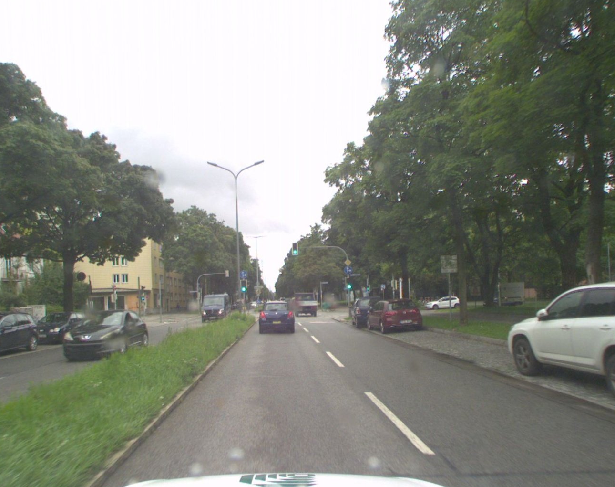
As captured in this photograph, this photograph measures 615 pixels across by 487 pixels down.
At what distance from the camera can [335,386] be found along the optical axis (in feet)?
26.1

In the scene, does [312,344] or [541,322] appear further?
[312,344]

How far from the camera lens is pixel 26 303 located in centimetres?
3459

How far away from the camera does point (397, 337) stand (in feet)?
59.0

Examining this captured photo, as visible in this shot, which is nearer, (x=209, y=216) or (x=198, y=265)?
(x=198, y=265)

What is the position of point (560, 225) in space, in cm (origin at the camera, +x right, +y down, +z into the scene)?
(1196, -73, 2343)

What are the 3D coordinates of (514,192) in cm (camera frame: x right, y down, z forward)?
(1089, -257, 2615)

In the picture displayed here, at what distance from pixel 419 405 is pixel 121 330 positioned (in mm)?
10325

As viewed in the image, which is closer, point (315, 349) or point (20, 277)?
point (315, 349)

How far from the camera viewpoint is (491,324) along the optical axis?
18816mm

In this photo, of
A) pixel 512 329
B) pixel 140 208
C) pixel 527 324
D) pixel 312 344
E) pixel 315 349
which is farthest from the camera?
pixel 140 208

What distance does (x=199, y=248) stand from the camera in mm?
73171

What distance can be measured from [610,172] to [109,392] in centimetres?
1198

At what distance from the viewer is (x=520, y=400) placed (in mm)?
6845

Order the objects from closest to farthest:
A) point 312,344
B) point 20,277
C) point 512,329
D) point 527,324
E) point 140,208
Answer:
1. point 527,324
2. point 512,329
3. point 312,344
4. point 140,208
5. point 20,277

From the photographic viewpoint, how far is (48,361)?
42.2 feet

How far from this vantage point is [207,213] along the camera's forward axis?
79927 millimetres

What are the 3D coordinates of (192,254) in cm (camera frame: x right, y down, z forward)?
(-1747, 173, 6817)

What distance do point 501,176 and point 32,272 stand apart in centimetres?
4377

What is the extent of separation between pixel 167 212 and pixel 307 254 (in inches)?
1656

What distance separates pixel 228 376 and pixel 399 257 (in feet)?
64.7

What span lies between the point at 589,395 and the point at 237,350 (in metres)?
9.34

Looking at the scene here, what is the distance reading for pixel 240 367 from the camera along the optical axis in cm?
1018
